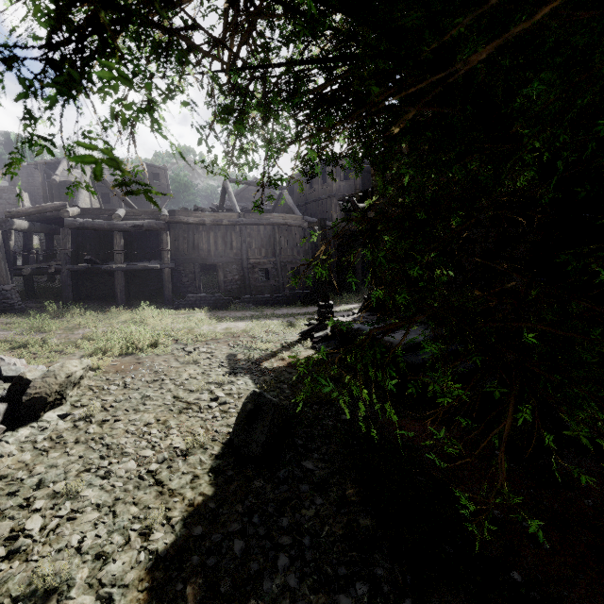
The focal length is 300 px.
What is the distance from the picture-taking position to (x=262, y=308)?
17.1 metres

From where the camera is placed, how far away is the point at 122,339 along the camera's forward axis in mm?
10508

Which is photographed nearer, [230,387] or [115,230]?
[230,387]

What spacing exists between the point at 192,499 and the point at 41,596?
166cm

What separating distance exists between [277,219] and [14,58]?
70.6 feet

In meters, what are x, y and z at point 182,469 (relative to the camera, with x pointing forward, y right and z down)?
(4.82, -1.91, 2.68)

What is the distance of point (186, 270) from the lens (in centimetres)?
1939

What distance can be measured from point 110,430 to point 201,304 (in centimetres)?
1138

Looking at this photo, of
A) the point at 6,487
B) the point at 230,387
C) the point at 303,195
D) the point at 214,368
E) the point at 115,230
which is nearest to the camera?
the point at 6,487

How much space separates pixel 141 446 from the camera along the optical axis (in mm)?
5262

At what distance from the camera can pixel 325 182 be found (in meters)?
24.6

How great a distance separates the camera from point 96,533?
12.2 feet

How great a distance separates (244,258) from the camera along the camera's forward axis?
2064 centimetres

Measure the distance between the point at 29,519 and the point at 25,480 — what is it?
0.85 meters

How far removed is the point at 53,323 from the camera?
39.0 ft

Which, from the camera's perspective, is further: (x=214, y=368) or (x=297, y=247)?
(x=297, y=247)

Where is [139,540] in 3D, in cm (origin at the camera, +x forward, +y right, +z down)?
(367, -198, 290)

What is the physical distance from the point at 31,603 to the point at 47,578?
20 cm

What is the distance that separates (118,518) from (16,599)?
1039 millimetres

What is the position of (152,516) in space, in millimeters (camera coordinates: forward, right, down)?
(4000, -1981, 2844)

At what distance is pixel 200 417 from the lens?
6203 millimetres

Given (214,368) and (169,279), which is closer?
(214,368)

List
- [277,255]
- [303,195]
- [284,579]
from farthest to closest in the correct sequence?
[303,195] > [277,255] > [284,579]
